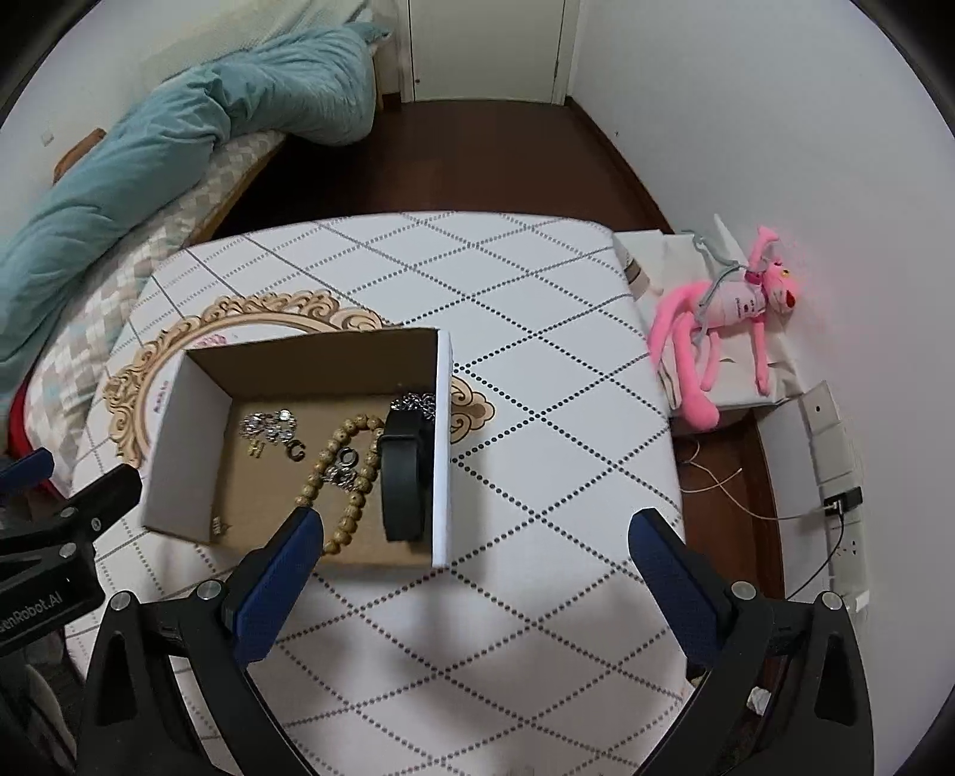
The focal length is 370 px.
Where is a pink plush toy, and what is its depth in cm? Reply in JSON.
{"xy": [767, 284], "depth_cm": 48.3}
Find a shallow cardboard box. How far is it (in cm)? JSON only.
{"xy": [207, 480], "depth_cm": 20.3}
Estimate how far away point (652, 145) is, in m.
0.888
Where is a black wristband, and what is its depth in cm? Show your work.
Pixel: (406, 446)
Edge pixels: (406, 410), (406, 541)
Size in the image = 541 - 410 = 131 px
Real size ≈ 6.9 cm
Depth = focal length × real size / size in the image = 370 × 6.9 / 131 = 19.5 cm
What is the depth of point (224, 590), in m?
0.062
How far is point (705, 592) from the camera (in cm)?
6.3
